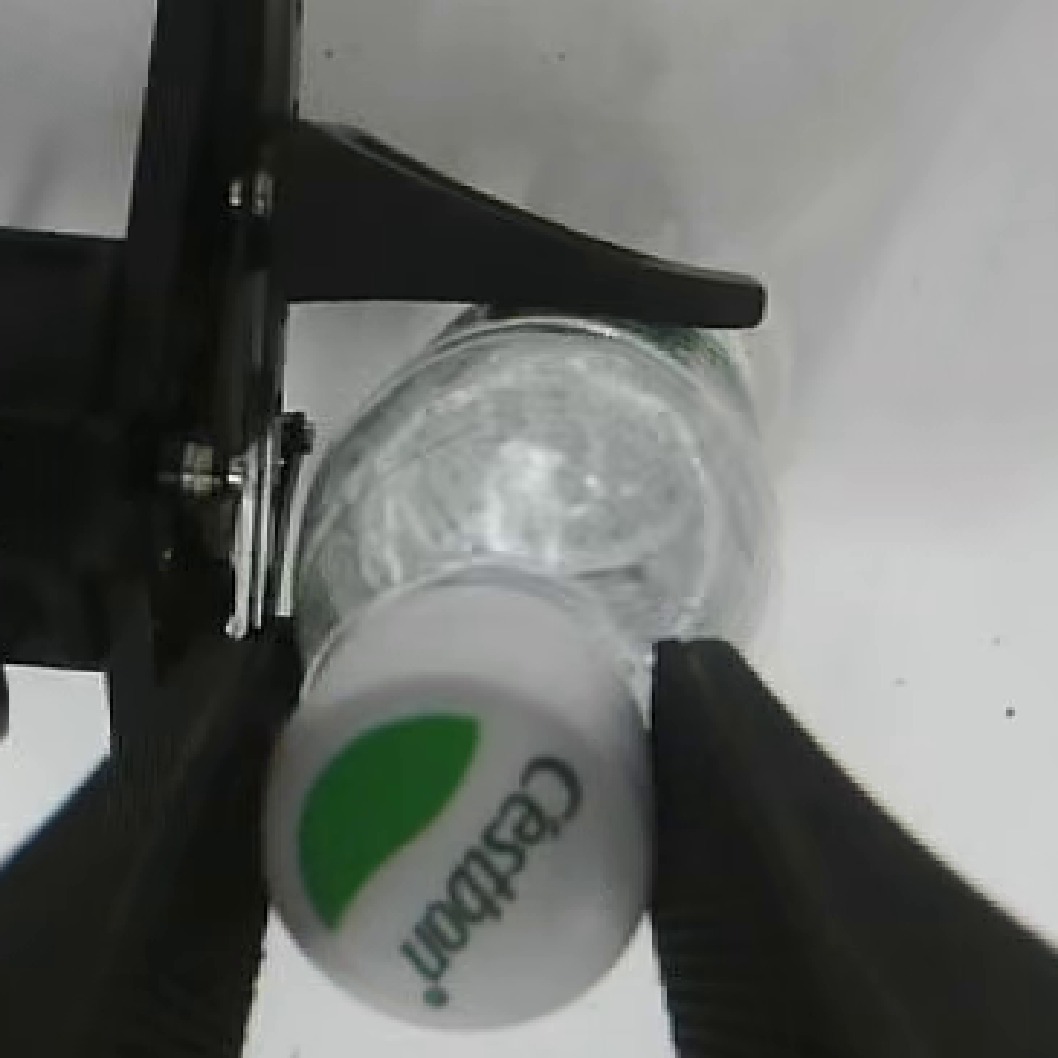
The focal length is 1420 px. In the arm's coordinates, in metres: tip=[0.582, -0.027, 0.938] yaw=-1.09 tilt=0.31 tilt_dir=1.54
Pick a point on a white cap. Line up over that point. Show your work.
White cap: at (459, 813)
Going straight down, the gripper lands at: (466, 749)
Offset right in the image ≈ 0.004 m
Offset up in the image ≈ 0.004 m
Image right, in the arm's axes = (cos(yaw), sin(yaw)) = (cos(-1.09), sin(-1.09)) = (0.462, -0.887)
Image up, in the arm's axes = (-sin(yaw), cos(yaw)) = (0.887, 0.462)
Move = offset right · image right + offset up · image up = 0.004 · (0.462, -0.887) + 0.004 · (0.887, 0.462) = (0.005, -0.002) m
New position = tip + move = (0.582, -0.027) + (0.005, -0.002) = (0.587, -0.029) m
Length of the move = √(0.005² + (-0.002)²) = 0.005 m
Already lined up (within 0.02 m)? 0.005 < 0.02, so yes
